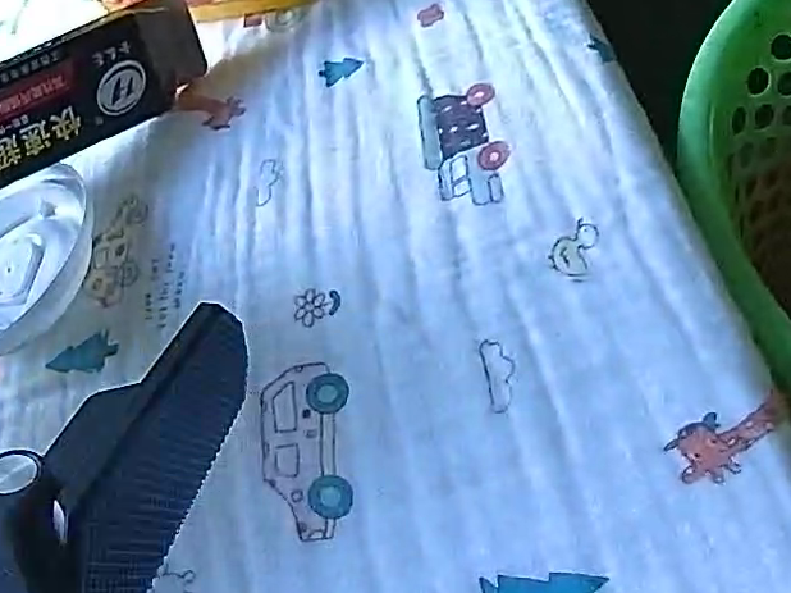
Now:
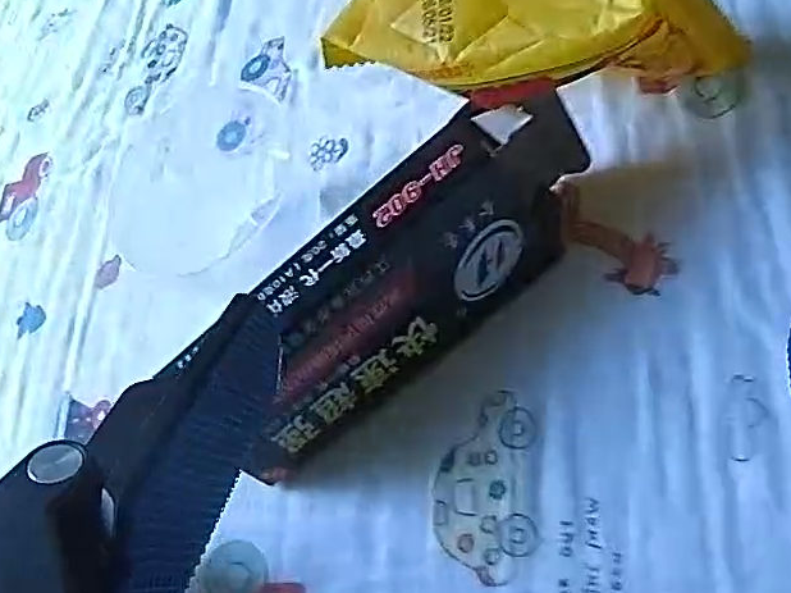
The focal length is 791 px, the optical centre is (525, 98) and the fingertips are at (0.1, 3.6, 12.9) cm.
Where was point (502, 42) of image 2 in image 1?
out of view
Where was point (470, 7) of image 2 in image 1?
out of view
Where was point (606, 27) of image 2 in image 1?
out of view
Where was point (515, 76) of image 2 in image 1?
out of view
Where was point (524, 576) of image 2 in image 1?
[126, 297]
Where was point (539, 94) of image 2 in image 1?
out of view
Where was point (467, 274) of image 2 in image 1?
[106, 92]
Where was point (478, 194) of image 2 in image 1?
[120, 37]
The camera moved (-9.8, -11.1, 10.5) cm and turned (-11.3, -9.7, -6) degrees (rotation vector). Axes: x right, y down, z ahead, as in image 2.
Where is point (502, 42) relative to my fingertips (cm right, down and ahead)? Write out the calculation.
In image 1: out of view, so can't triangulate
Depth by eye ≈ 18.9 cm
Right of the camera = (x − centre x) × depth / focal length = (502 − 525) × 18.9 / 791 = -0.5 cm
Down from the camera = (y − centre y) × depth / focal length = (42 − 98) × 18.9 / 791 = -1.3 cm
From the fingertips = (right, down, depth) − fingertips = (-0.5, -1.3, 18.9) − (0.1, 3.6, 12.9) = (-0.6, -4.9, 6.0) cm
Is that point where the fingertips would close? no
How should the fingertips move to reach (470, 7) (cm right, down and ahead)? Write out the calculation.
In image 1: out of view, so can't triangulate
Depth by eye ≈ 19.3 cm
Right of the camera = (x − centre x) × depth / focal length = (470 − 525) × 19.3 / 791 = -1.3 cm
Down from the camera = (y − centre y) × depth / focal length = (7 − 98) × 19.3 / 791 = -2.2 cm
From the fingertips = (right, down, depth) − fingertips = (-1.3, -2.2, 19.3) − (0.1, 3.6, 12.9) = (-1.4, -5.8, 6.4) cm
Is that point where the fingertips would close? no
